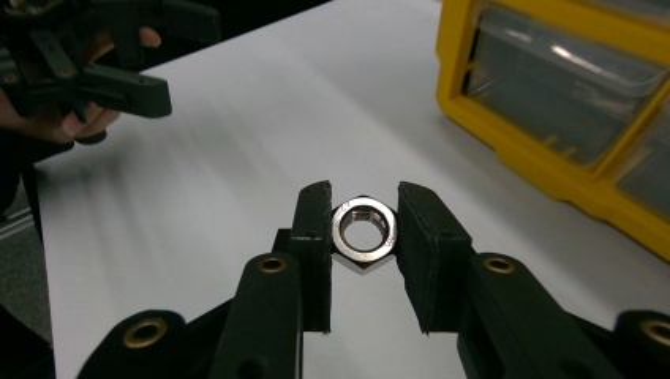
The spot at (207, 81) and the white tabletop located at (237, 142): which is further from the camera?
the spot at (207, 81)
How distant is the spot at (16, 247) from the spot at (435, 313) in centimeters?
141.8cm
